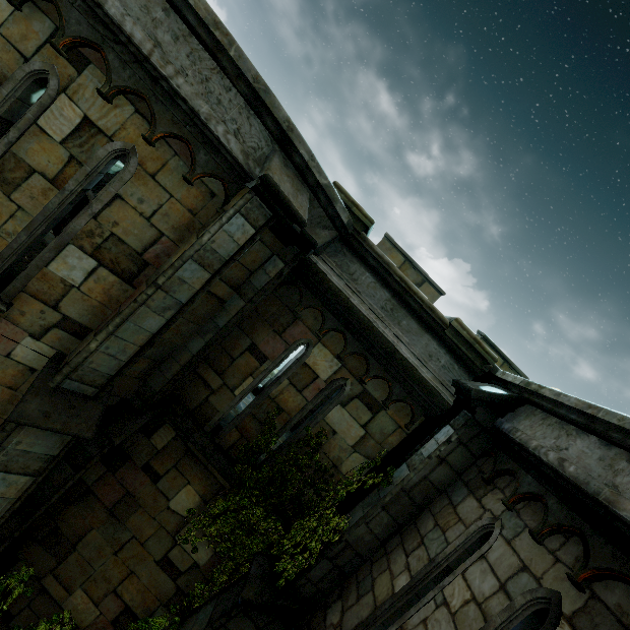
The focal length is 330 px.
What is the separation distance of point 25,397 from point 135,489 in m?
2.71

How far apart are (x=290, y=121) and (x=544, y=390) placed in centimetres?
471

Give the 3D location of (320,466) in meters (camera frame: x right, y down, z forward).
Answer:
(0.09, 2.62, 5.63)

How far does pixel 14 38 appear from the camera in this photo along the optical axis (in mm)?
3478

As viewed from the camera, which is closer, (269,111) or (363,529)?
(269,111)

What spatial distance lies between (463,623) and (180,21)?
21.9ft

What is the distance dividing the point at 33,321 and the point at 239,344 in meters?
2.89

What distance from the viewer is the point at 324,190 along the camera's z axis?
4682 millimetres

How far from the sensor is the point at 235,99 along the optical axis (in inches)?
150

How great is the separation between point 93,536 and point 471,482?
6.49 metres

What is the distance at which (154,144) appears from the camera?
3.94 metres

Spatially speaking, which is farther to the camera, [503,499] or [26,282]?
[26,282]

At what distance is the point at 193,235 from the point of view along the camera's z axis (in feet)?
14.9

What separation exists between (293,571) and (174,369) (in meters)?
3.61

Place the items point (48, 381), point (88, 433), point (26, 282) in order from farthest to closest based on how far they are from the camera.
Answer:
point (88, 433) > point (48, 381) > point (26, 282)

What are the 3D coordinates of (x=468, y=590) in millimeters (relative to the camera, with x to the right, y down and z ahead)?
(1567, 2809, 3310)

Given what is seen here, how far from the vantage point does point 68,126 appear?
3.70 metres

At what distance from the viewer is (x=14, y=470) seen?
14.9ft

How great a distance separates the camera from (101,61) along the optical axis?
3.60 meters

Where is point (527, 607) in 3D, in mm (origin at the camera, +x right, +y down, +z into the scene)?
(1847, 2534, 2819)

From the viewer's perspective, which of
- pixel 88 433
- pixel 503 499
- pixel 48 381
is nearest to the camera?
pixel 503 499

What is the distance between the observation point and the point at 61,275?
4.20 m

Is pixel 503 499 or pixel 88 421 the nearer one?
pixel 503 499
